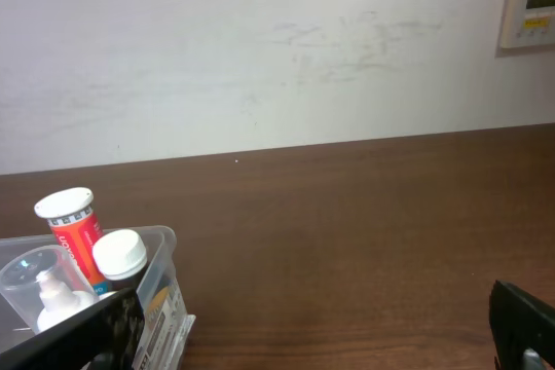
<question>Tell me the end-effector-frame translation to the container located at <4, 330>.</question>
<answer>Left: 280 millimeters, then down: 183 millimeters, then forward: 152 millimeters</answer>
